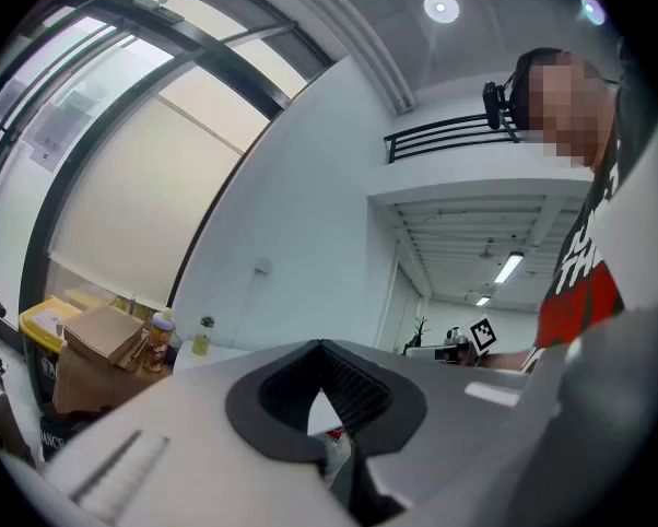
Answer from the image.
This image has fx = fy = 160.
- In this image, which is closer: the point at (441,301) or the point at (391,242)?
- the point at (391,242)
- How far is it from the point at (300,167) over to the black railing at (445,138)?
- 1.97 meters
